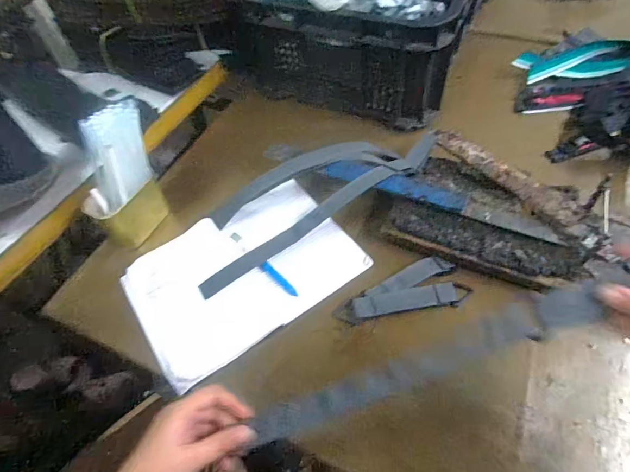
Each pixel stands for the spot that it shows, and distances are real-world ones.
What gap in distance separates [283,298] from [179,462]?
0.753 feet

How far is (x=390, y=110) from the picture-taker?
691 millimetres

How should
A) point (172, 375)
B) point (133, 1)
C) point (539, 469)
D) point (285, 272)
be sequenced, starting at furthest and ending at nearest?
point (133, 1) → point (285, 272) → point (172, 375) → point (539, 469)

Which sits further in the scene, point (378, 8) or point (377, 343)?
point (378, 8)

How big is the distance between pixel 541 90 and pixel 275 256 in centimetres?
56.7

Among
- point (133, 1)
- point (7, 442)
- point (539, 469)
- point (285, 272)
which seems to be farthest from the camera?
point (133, 1)

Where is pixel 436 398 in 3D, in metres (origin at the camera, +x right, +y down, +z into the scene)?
(0.140, 0.186, 0.454)

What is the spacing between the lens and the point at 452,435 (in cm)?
43.0

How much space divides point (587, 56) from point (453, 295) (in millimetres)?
579

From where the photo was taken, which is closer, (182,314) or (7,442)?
(182,314)

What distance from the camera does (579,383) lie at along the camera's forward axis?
17.19 inches

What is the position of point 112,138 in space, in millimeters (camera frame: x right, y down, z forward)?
(-247, -119, 484)

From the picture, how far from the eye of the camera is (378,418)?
451mm

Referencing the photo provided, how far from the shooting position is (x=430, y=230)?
521mm

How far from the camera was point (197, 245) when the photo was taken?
0.572 metres

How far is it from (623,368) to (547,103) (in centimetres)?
46.3

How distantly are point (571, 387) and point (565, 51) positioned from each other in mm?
636

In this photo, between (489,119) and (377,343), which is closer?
(377,343)

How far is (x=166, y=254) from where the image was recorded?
1.866 ft

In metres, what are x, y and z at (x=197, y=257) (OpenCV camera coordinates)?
(-0.167, 0.031, 0.562)

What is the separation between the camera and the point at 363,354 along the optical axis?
19.05 inches

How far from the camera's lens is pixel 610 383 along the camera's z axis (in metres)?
0.432
